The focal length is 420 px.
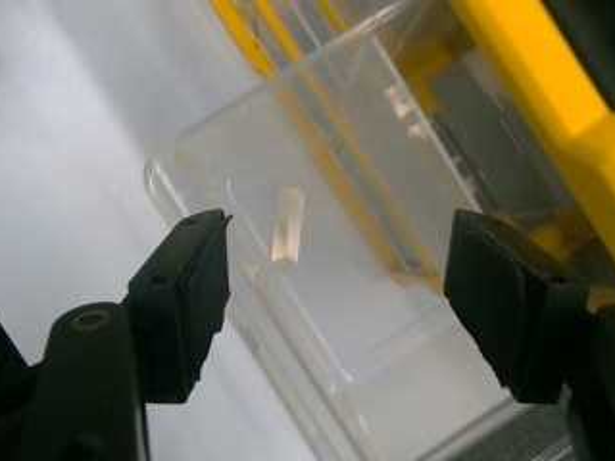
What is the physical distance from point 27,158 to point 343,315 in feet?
1.106

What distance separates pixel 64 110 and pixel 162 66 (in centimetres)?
10.2

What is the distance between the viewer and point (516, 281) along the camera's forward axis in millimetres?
80

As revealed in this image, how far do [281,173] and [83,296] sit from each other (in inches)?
8.73

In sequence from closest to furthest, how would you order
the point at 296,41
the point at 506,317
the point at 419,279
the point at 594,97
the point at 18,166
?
the point at 506,317 < the point at 594,97 < the point at 296,41 < the point at 419,279 < the point at 18,166

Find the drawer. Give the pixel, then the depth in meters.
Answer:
(350, 317), 0.412 meters

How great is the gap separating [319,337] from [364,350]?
4.6 cm

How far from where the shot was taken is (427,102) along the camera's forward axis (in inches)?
8.03

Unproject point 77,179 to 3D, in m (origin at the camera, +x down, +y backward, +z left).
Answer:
(-0.049, -0.394, 0.219)

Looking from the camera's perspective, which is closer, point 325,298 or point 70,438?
point 70,438

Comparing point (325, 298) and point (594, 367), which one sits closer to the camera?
point (594, 367)

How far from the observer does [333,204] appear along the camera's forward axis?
1.357 feet

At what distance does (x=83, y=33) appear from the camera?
15.67 inches

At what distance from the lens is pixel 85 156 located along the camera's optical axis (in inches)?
15.57

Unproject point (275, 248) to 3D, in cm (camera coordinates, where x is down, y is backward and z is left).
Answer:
(1.8, -40.8, 3.1)

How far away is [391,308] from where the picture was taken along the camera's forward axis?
41.5 centimetres

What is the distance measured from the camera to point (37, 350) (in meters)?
0.386

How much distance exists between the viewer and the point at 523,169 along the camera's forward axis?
0.206 meters
